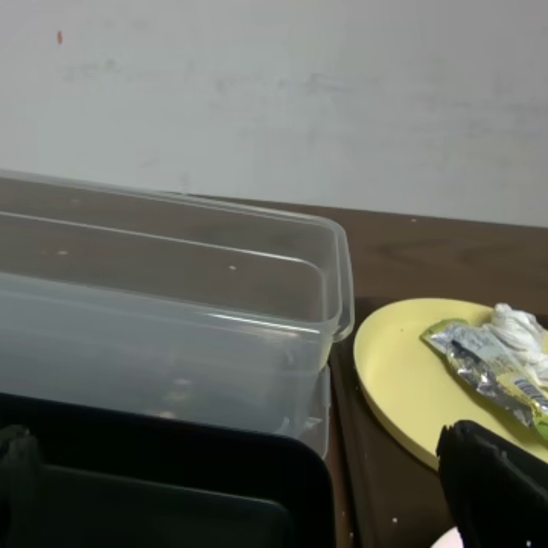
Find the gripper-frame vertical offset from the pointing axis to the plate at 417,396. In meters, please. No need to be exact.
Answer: Down 0.15 m
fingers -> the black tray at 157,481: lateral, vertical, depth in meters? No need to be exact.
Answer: Left 0.04 m; down 0.15 m; forward 0.12 m
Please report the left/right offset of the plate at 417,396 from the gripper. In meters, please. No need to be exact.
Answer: Right 0.12 m
